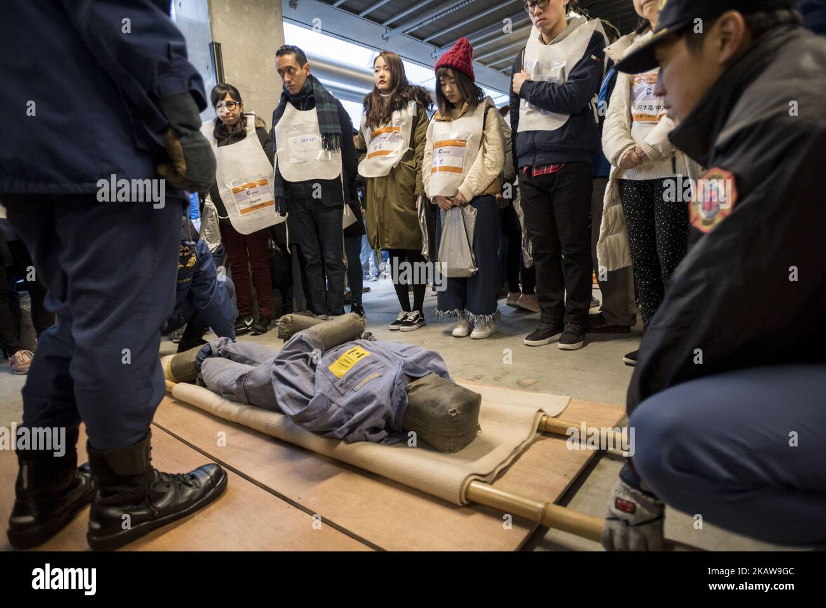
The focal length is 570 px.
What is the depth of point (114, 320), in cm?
114.0
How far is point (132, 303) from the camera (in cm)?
115.8
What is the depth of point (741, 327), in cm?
90.4
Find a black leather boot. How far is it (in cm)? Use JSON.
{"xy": [143, 494], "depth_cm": 126.8}
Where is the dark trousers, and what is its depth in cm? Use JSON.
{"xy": [560, 240], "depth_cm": 263.3}
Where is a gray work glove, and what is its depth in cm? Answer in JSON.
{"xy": [186, 145], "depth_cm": 116.7}
